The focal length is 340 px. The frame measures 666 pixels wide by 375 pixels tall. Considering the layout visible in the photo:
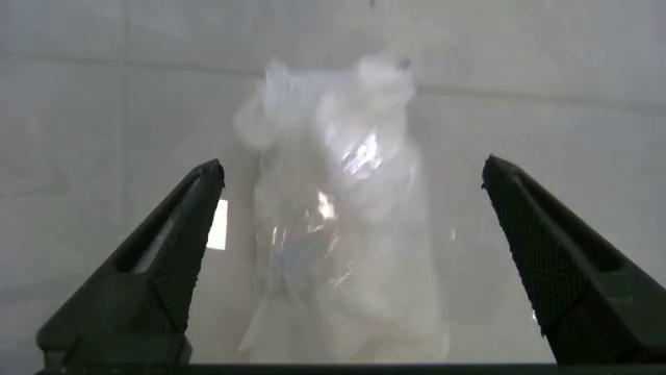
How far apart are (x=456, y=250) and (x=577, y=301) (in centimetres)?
9.6

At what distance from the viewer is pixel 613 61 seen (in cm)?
15.5

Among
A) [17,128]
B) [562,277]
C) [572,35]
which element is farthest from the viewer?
[17,128]

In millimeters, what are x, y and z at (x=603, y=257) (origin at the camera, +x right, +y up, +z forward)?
(78, -20, 95)

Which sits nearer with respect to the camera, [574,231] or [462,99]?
[574,231]

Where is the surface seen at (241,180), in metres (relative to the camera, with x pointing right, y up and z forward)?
(-0.056, 0.004, 0.211)

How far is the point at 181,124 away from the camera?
20.4 centimetres

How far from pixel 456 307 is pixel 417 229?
0.05 m

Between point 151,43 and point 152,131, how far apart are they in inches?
2.04

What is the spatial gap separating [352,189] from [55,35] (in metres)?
0.21

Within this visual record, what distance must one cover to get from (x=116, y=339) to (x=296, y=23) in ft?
0.54

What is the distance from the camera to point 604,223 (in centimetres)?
17.0

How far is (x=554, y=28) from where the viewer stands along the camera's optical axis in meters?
0.16

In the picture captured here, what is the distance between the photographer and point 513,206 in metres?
0.12

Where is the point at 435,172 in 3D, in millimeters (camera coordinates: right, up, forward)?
(56, 8, 181)

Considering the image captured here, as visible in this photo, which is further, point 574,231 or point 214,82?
point 214,82

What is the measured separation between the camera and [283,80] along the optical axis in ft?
0.61

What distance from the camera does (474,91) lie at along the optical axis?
0.17 metres

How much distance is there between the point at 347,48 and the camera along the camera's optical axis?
0.580 ft

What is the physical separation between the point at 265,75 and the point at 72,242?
0.18 metres

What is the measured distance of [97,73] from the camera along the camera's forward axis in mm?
206

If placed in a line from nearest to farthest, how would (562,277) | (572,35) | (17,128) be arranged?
(562,277) < (572,35) < (17,128)

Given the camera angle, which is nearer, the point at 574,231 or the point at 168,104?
the point at 574,231
